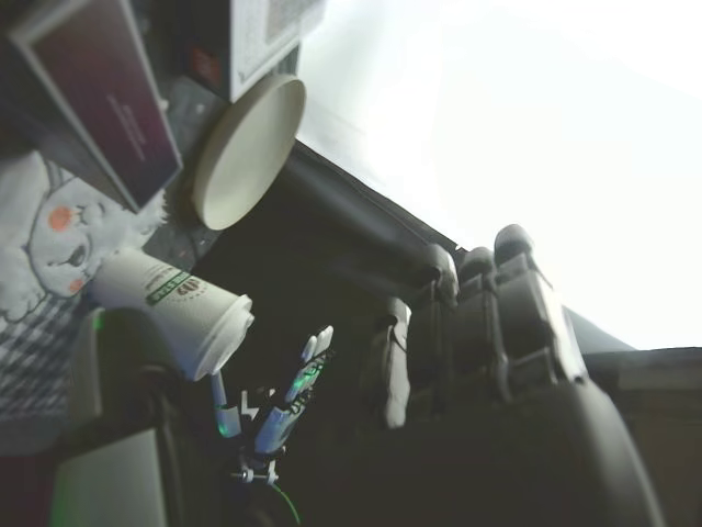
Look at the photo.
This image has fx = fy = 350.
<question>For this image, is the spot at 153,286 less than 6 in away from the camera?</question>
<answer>No</answer>
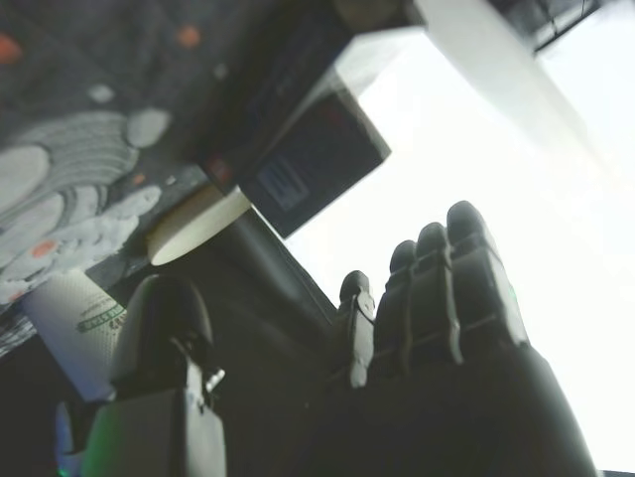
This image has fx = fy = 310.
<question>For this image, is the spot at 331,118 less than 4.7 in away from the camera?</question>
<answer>No</answer>
